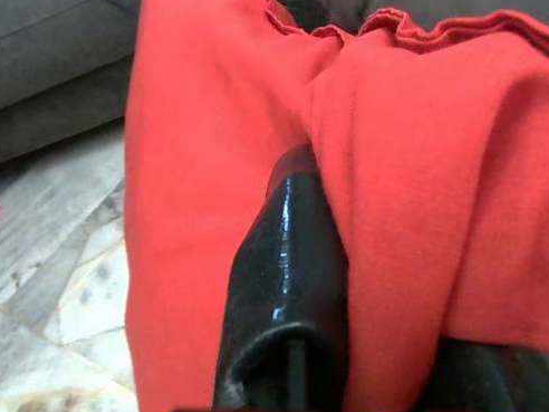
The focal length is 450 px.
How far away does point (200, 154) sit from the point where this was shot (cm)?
12.5cm
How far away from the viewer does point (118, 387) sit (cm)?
68.6cm
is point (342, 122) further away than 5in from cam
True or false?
false
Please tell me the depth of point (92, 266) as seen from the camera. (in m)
0.839m
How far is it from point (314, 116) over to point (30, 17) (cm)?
82.7cm
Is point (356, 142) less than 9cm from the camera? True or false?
true
